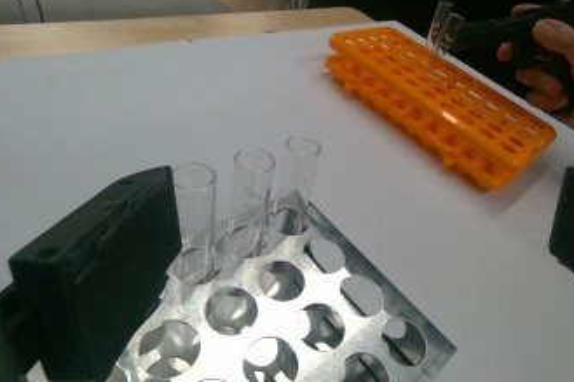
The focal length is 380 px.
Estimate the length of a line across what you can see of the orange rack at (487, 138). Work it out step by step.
Physical size ~ 24.0 cm
Edges: (330, 37), (528, 165)
Size in the image = sqrt((528 - 330)**2 + (165 - 37)**2) = 236 px
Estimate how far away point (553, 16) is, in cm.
34.8
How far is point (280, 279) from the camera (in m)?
0.15
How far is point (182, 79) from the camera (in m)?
0.37
